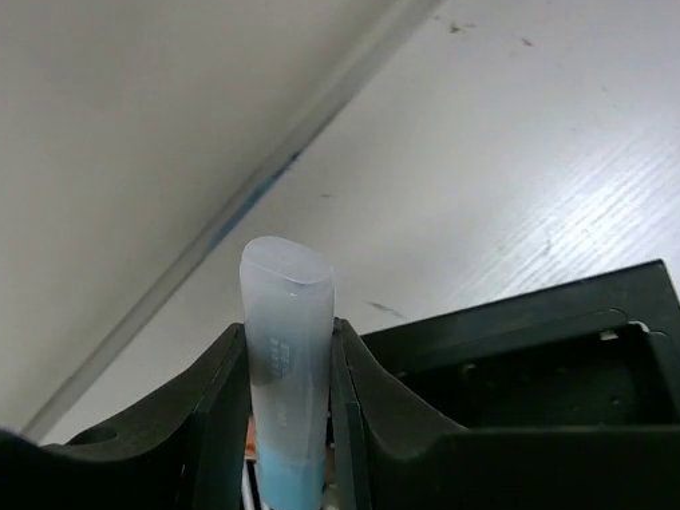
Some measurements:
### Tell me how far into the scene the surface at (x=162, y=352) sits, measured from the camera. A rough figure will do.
39 centimetres

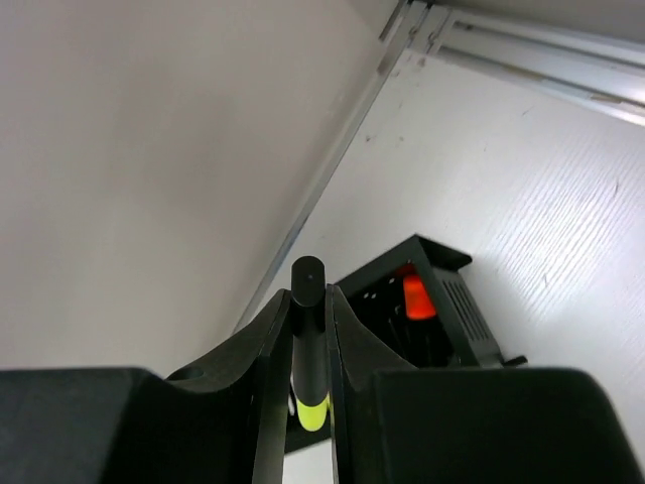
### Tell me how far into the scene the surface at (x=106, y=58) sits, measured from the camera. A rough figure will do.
30 centimetres

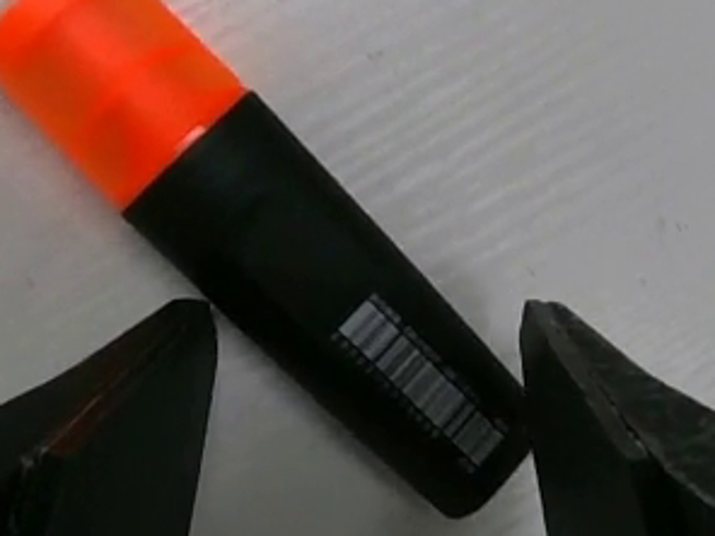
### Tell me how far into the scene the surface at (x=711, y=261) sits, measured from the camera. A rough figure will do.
17 centimetres

